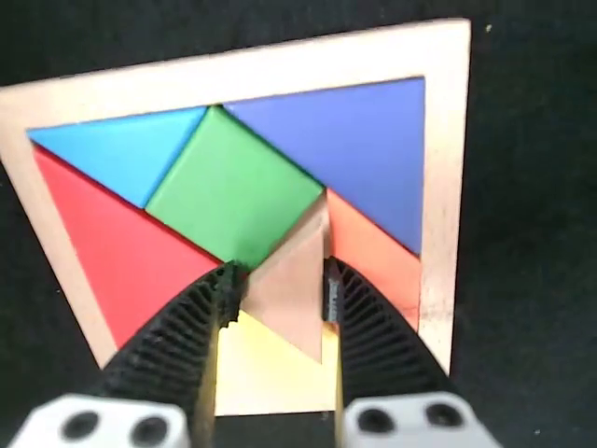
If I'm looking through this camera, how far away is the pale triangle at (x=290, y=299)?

13.0 cm

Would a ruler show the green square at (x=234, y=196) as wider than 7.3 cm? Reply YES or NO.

NO

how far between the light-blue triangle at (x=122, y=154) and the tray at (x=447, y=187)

9.5 cm

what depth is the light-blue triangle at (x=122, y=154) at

12.2 cm

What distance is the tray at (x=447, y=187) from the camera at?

12.5 cm

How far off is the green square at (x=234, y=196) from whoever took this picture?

12.7 cm

